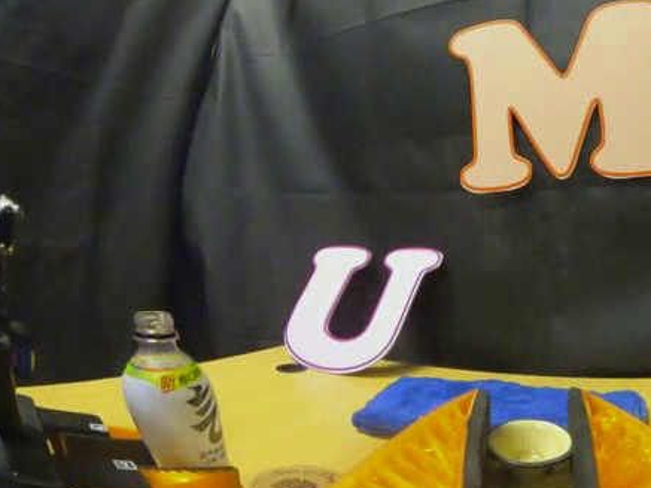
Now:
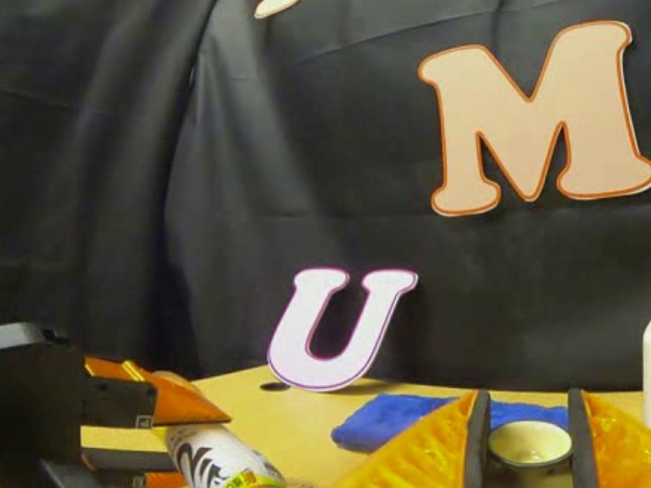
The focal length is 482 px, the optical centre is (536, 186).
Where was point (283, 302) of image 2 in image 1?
[302, 281]
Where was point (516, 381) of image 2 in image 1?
[542, 365]
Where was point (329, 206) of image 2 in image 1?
[353, 182]
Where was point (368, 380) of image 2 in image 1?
[389, 361]
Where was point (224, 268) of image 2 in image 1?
[242, 245]
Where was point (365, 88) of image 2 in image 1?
[393, 63]
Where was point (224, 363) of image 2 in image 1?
[238, 343]
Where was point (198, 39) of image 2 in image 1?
[220, 14]
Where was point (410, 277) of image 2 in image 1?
[434, 256]
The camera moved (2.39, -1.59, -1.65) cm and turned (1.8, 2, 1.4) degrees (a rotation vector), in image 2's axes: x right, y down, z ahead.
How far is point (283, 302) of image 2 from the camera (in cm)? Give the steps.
Match in image 1: (302, 281)
Lens distortion: too large to triangulate
Estimated depth ≈ 88.0 cm
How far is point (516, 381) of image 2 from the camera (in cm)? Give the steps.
Match in image 1: (542, 365)
Lens distortion: too large to triangulate
Estimated depth ≈ 76.0 cm
